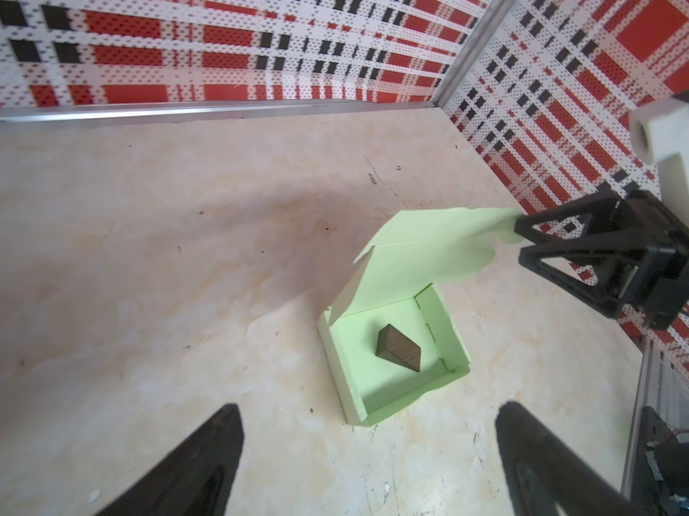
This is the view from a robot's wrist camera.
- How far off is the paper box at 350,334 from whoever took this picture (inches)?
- About 13.2 in
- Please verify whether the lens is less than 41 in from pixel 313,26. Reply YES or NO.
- YES
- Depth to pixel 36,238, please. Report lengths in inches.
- About 10.8 in
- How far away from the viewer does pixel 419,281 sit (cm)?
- About 33.4 cm
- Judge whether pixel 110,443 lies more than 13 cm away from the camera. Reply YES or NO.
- YES
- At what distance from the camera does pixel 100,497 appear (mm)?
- About 213 mm
